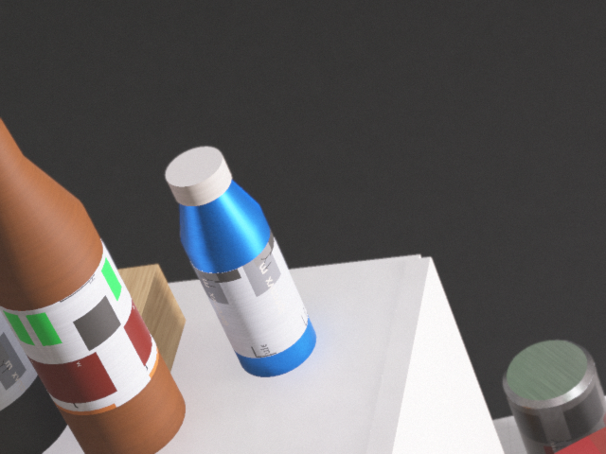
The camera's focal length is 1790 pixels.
1. dist the point at (522,360) to the bottle at pixel (240,266)? Round it. Tell me briefly.
The distance is about 43cm.
2. Which is the far one, the bottle at pixel (240,266) or the point at (469,210)? Tell me briefly.
the point at (469,210)
3. closest to cam between the point at (539,376) and the point at (430,354)? Tell me briefly.
The point at (430,354) is in front.
4. what depth is the point at (595,346) at
Round it. Tell me briefly.
Estimated at 244cm.
5. Along the viewing direction, how far away is the point at (460,199)? Round it. Tell me briefly.
That's 277cm.
